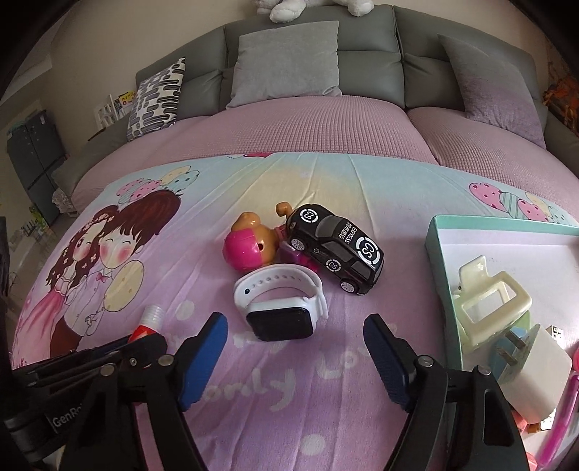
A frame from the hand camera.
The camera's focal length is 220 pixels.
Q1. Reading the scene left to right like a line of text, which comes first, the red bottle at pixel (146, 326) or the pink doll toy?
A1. the red bottle

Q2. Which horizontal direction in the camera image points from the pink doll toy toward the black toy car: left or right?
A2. right

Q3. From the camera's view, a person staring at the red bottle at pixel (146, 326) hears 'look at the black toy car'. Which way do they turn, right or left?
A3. right

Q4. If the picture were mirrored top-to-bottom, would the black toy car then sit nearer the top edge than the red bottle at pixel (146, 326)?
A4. no

